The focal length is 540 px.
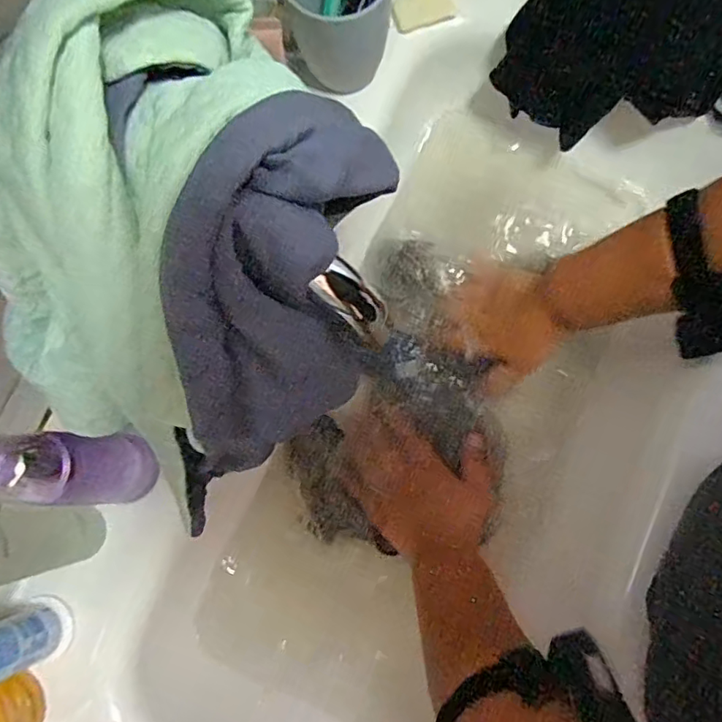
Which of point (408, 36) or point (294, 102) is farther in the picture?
point (408, 36)

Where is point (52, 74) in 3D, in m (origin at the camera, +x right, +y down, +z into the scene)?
(-0.093, -0.087, 0.174)

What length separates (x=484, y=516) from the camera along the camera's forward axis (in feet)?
1.574

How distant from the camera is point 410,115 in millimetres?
537

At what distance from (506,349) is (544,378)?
0.150ft

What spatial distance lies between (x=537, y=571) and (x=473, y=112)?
440 mm

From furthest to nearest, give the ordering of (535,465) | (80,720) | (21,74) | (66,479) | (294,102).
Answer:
(535,465) → (80,720) → (66,479) → (294,102) → (21,74)

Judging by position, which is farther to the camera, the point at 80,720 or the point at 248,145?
the point at 80,720

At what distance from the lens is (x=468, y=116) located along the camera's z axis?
1.796 feet

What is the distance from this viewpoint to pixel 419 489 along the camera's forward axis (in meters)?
0.497

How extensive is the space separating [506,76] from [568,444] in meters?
0.335

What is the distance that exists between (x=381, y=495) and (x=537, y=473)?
0.472 ft

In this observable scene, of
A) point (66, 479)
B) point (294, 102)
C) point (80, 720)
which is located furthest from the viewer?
point (80, 720)

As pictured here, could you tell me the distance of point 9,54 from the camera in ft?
0.578

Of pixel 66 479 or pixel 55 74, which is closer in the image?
pixel 55 74

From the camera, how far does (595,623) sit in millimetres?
402

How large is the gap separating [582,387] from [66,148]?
42.6cm

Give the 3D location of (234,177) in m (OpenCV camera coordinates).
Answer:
(-0.043, -0.063, 0.192)

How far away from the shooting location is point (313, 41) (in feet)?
1.458

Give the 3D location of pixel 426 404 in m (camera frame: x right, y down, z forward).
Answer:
(0.065, 0.043, 0.521)

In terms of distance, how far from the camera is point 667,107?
0.468 metres

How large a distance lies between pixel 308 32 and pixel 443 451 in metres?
0.372

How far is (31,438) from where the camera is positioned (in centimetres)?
31.1
